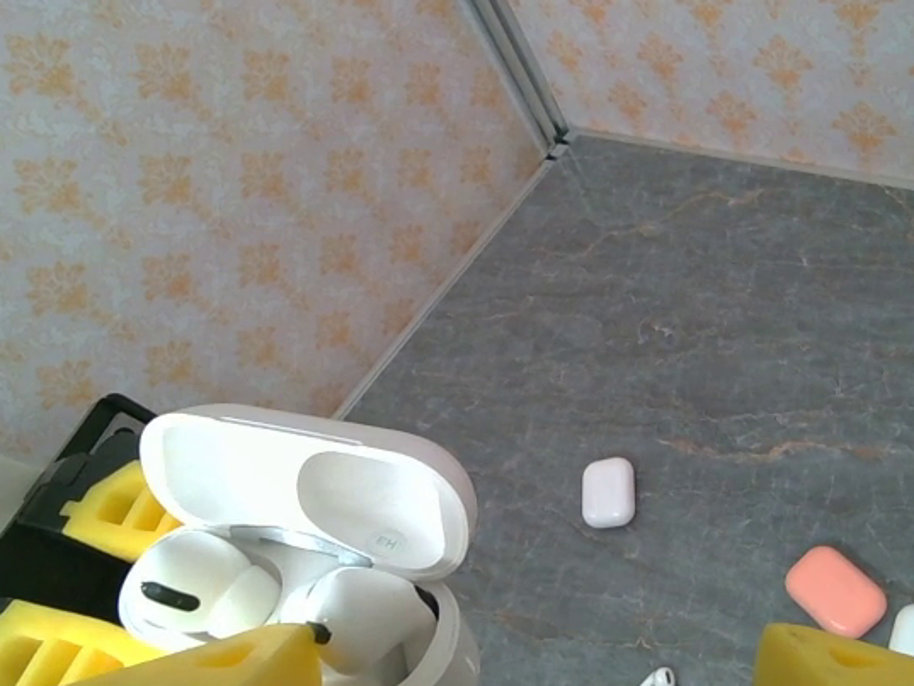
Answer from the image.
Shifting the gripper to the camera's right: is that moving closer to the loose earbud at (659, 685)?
Yes.
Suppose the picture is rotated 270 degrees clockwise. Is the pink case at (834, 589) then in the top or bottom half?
Top.
